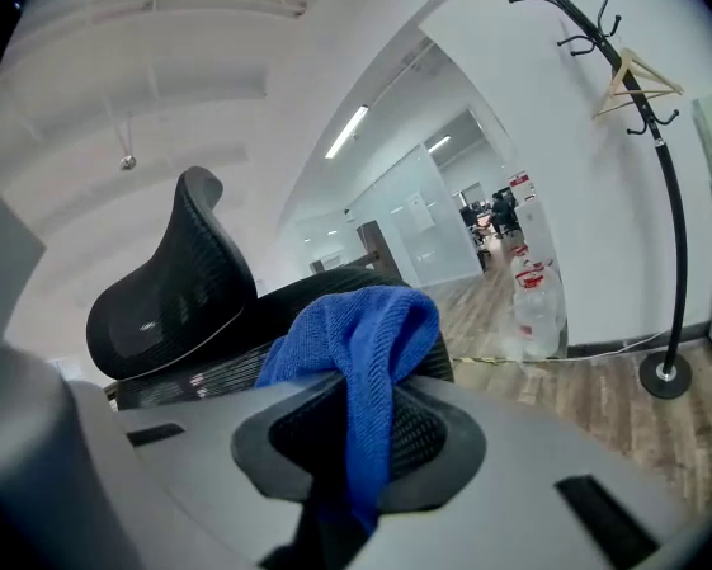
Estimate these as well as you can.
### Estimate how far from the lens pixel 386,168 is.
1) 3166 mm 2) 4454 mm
1) 3166 mm

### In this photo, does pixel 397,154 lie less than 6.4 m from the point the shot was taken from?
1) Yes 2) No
1) Yes

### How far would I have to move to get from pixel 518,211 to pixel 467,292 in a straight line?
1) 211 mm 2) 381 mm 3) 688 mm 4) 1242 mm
4) 1242 mm

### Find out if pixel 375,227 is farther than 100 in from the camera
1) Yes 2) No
2) No

